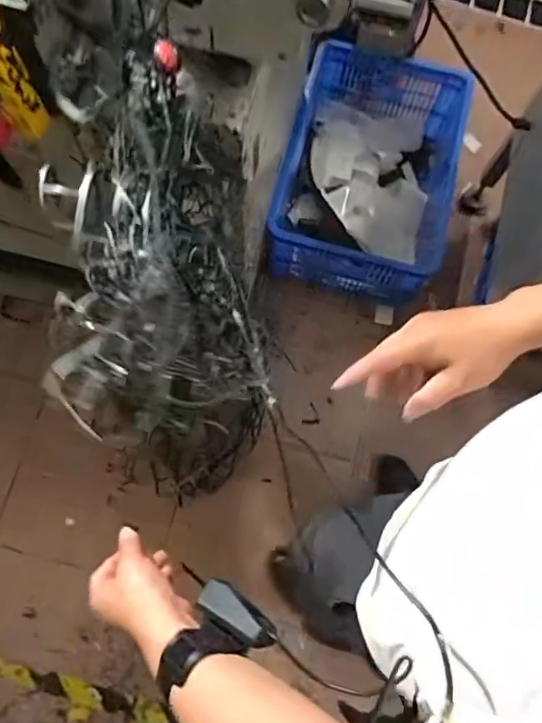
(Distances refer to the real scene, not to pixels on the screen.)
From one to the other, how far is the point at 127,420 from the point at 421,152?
1211 millimetres

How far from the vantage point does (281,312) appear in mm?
1379

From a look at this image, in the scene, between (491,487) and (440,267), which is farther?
(440,267)

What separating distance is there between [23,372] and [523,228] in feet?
4.31

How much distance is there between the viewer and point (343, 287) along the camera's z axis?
1402 millimetres

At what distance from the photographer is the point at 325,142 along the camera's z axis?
1.46 m

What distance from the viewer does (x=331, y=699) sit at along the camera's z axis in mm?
1117

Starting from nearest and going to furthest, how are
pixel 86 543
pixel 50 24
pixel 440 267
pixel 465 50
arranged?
pixel 50 24, pixel 465 50, pixel 86 543, pixel 440 267

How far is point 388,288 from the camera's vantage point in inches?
53.53

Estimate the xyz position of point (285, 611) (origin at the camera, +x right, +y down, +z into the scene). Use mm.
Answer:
(34, 564, 1186)

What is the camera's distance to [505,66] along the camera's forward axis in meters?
1.06

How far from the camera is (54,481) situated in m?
1.32

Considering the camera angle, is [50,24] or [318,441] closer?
[50,24]

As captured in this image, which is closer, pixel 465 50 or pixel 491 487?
pixel 491 487

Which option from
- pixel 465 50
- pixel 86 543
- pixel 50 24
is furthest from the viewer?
pixel 86 543

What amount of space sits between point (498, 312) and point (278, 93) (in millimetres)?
891

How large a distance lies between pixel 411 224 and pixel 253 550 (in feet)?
3.10

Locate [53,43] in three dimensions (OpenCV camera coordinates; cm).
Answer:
(-28.7, -41.8, 69.0)

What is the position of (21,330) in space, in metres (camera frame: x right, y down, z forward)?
(-0.668, -0.084, 1.404)

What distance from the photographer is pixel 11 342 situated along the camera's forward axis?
4.544 ft

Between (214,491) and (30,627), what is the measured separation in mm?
487

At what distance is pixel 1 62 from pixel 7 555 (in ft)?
3.49

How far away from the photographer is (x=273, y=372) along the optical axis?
53.88 inches
